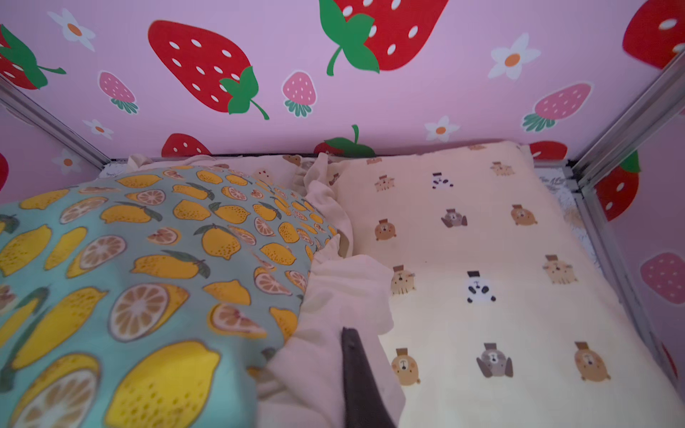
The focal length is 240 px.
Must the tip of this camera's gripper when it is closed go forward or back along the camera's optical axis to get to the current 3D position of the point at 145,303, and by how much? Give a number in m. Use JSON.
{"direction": "back", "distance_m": 0.028}

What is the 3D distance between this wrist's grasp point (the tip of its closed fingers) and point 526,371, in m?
0.242

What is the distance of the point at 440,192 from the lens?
35.3 centimetres

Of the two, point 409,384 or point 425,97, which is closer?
point 409,384

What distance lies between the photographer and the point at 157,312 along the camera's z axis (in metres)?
0.065

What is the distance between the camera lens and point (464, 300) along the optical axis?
0.266 m

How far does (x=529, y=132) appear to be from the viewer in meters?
0.418

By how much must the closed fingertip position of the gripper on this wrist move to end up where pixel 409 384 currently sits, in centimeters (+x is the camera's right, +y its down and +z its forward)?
(6.9, 10.8, 13.9)

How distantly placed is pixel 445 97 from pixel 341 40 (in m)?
0.194

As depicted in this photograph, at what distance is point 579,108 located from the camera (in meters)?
0.364

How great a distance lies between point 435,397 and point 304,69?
47.7cm

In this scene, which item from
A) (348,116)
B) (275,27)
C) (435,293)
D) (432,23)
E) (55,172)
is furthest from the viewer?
(55,172)

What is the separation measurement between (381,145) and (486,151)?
0.215 m

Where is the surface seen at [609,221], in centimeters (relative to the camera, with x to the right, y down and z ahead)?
(46.9, 1.7, 41.4)

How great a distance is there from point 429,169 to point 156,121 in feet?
2.056

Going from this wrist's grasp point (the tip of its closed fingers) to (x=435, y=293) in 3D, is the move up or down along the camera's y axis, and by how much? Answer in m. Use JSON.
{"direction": "down", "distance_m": 0.038}

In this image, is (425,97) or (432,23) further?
(425,97)

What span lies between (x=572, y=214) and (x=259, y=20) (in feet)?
1.977

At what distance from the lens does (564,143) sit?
0.420 m

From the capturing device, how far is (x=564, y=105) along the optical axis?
0.366 meters

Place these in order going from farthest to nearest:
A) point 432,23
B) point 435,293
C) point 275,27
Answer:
point 275,27
point 432,23
point 435,293

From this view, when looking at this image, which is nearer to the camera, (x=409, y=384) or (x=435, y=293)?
(x=409, y=384)

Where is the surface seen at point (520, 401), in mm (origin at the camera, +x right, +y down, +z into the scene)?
(167, 163, 220)

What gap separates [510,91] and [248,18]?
42.5 cm

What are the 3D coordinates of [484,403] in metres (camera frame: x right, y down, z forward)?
(0.135, 0.166, 0.222)

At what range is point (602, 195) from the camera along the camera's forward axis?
1.408 feet

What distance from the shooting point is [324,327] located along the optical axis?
88 mm
